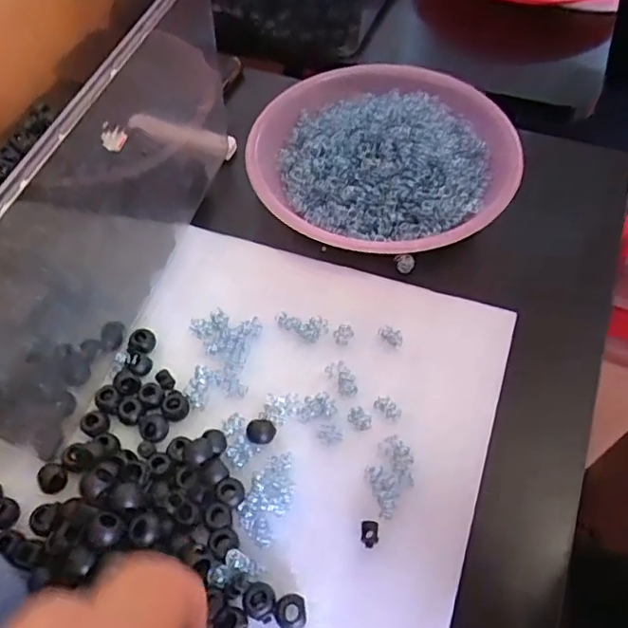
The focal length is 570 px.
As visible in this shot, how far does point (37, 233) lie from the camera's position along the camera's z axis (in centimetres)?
38.6

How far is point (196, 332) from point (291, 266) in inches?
3.19

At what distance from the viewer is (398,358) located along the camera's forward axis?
13.64 inches

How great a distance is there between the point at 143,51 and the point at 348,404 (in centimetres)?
37.2

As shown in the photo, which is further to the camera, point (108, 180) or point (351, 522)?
point (108, 180)

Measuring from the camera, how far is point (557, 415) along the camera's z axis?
17.03 inches

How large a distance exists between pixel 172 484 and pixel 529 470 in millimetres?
272

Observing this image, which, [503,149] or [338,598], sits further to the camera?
[503,149]

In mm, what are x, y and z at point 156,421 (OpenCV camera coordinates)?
(-86, 59, 313)

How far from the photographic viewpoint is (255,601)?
10.56 inches

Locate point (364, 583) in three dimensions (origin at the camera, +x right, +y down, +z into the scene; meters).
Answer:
(0.025, 0.131, 0.278)

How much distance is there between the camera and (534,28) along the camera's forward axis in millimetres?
612

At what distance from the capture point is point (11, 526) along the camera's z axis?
0.962ft

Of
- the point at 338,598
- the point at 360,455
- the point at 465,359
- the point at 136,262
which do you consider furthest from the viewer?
the point at 136,262

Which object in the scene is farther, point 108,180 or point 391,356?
point 108,180

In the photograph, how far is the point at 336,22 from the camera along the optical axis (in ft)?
1.802

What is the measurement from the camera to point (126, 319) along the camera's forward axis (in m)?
0.356

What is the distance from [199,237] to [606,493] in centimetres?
56.5

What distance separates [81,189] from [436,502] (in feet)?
1.045

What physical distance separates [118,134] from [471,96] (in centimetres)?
27.9

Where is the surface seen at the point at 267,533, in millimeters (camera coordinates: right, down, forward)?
(-24, 111, 289)

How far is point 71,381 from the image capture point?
1.087 ft

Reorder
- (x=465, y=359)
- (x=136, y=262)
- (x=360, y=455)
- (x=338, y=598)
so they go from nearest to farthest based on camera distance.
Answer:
(x=338, y=598) → (x=360, y=455) → (x=465, y=359) → (x=136, y=262)
